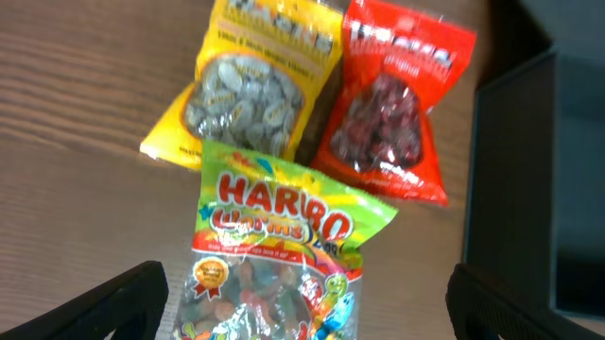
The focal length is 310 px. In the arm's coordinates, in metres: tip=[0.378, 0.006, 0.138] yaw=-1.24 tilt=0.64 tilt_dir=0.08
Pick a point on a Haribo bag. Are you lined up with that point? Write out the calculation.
Haribo bag: at (286, 222)
Going straight down, the gripper lands at: (271, 244)
Offset right in the image: about 0.011 m
Offset up in the image: about 0.016 m
Image right, in the arm's axes = (cos(yaw), sin(yaw)) = (cos(-1.24), sin(-1.24)) = (0.325, -0.946)
Image up, in the arm's axes = (-sin(yaw), cos(yaw)) = (0.946, 0.325)
Move = offset right * image right + offset up * image up = 0.011 * (0.325, -0.946) + 0.016 * (0.946, 0.325) = (0.019, -0.005) m
New position = tip + move = (0.378, 0.006) + (0.019, -0.005) = (0.397, 0.001) m
Length of the move = sqrt(0.019^2 + (-0.005)^2) = 0.01965 m
Lined up (within 0.02 m)? 0.01965 < 0.02, so yes
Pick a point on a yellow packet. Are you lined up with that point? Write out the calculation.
Yellow packet: at (269, 55)
Going straight down, the gripper lands at: (271, 244)
Offset right in the image: about -0.005 m
Offset up in the image: about 0.140 m
Image right, in the arm's axes = (cos(yaw), sin(yaw)) = (cos(-1.24), sin(-1.24)) = (0.325, -0.946)
Image up, in the arm's axes = (-sin(yaw), cos(yaw)) = (0.946, 0.325)
Move = offset right * image right + offset up * image up = -0.005 * (0.325, -0.946) + 0.140 * (0.946, 0.325) = (0.131, 0.050) m
New position = tip + move = (0.378, 0.006) + (0.131, 0.050) = (0.509, 0.056) m
Length of the move = sqrt(0.131^2 + 0.050^2) = 0.140 m
Lined up (within 0.02 m)? 0.140 >= 0.02, so no
